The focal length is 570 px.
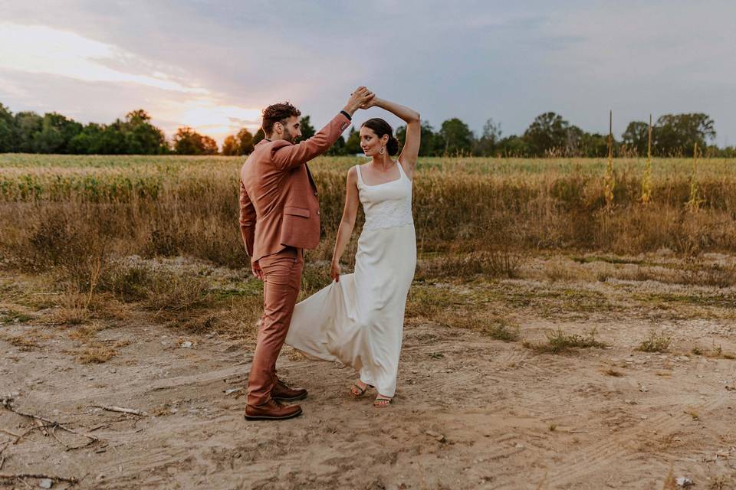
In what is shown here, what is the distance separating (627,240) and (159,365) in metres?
9.84

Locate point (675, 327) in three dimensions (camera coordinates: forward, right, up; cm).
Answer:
(685, 370, -99)

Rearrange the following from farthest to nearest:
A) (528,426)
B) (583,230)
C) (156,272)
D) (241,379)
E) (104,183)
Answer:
(104,183)
(583,230)
(156,272)
(241,379)
(528,426)

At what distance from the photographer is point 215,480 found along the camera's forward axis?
3.45 metres

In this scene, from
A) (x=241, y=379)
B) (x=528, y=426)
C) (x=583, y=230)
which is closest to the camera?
(x=528, y=426)

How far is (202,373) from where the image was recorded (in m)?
5.37

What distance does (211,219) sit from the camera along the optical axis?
12.0 metres

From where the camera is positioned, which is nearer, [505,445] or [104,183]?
[505,445]

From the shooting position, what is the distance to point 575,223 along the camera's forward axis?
42.2 feet

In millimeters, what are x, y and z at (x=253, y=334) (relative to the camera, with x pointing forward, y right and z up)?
(6543, -1315, -1025)

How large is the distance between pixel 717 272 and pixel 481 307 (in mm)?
4421

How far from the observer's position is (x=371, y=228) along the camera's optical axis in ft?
14.2

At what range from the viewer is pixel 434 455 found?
3.72m

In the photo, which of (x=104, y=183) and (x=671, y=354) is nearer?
(x=671, y=354)

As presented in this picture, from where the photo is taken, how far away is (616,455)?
3.76m

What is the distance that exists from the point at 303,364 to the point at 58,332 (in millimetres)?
3033

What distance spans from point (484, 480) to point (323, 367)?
2398 millimetres

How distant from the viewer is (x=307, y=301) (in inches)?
172

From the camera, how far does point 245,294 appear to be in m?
8.42

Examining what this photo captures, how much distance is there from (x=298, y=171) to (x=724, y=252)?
10564 millimetres

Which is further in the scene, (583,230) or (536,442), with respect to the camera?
(583,230)

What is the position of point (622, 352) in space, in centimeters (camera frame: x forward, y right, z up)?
(592, 265, -112)

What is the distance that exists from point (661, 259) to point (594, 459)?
338 inches
